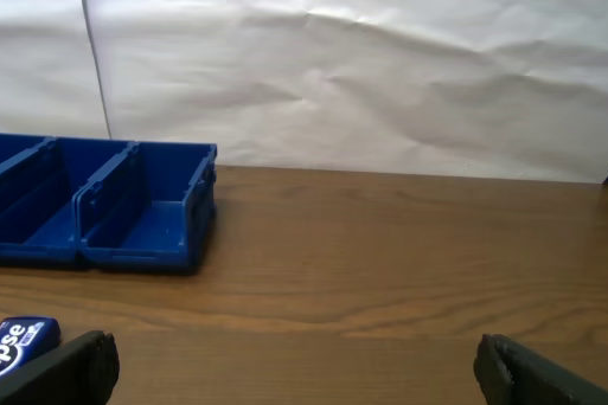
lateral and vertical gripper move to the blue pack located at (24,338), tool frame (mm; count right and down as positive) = -196, 129
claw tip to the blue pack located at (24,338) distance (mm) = 264
